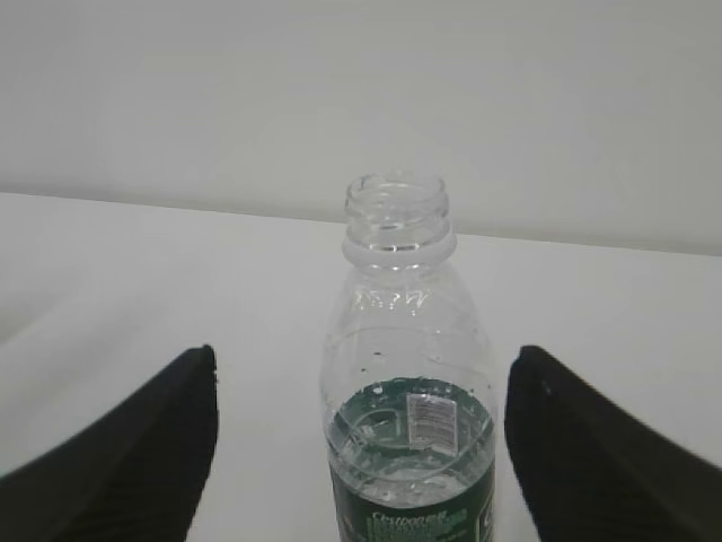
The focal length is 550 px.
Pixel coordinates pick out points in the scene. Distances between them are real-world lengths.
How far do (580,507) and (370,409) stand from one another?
10.7 centimetres

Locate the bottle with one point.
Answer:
(412, 374)

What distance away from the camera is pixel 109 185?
609 millimetres

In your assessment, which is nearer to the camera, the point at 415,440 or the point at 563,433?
the point at 563,433

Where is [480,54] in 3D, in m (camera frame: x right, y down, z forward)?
(0.089, -0.150, 0.426)

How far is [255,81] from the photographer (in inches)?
19.46

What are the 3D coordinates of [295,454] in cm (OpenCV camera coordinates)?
(-3.6, 10.7, 29.2)

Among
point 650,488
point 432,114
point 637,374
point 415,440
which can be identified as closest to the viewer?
point 650,488

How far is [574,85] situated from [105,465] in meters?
0.421

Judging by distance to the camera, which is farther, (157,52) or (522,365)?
(157,52)

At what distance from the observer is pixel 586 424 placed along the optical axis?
0.279ft

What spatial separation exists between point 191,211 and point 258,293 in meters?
0.189

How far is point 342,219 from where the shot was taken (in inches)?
21.26

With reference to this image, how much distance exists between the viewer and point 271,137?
0.518 m

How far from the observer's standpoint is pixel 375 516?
0.566 ft

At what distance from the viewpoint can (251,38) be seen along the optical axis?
0.476m

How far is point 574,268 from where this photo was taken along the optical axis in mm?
427

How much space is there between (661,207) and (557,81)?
13.2 centimetres
